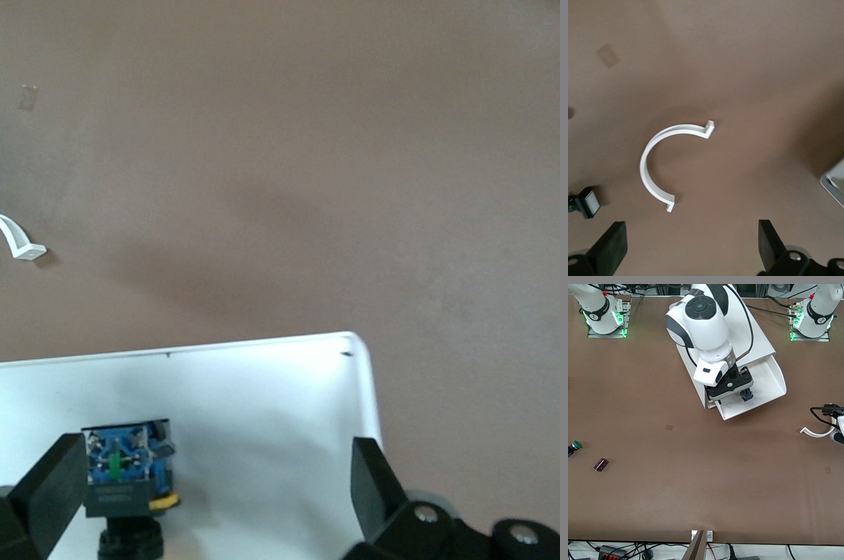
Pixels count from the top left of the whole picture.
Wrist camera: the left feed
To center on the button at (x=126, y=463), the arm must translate left.
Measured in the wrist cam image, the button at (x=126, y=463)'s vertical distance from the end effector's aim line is 0.029 meters down.
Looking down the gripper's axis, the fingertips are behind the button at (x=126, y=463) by 0.040 meters.
